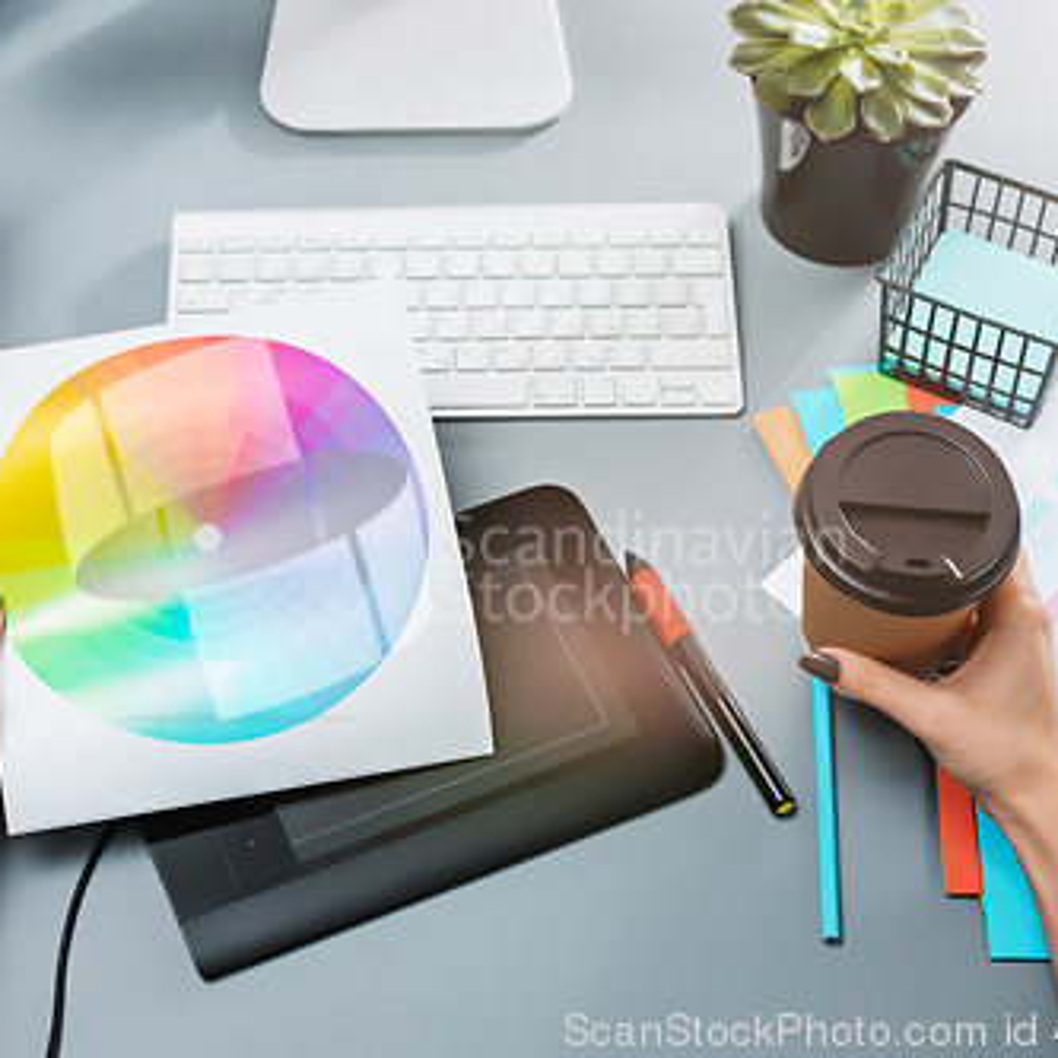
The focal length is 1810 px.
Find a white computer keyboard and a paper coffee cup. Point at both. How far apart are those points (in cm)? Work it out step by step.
White computer keyboard: at (506, 300), depth ≈ 86.0 cm
Paper coffee cup: at (903, 538), depth ≈ 67.7 cm
Offset across the image ≈ 18.1 cm
Depth offset = 86.0 - 67.7 = 18.3 cm
Total distance = √(offset across the image² + depth offset²) = √(18.1² + 18.3²) = 25.7 cm
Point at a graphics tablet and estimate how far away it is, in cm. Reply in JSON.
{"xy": [468, 811], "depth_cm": 74.0}
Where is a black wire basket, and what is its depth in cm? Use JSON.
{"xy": [967, 335], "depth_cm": 81.6}
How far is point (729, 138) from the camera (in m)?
0.93
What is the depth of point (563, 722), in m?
0.76
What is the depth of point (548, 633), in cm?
77.8
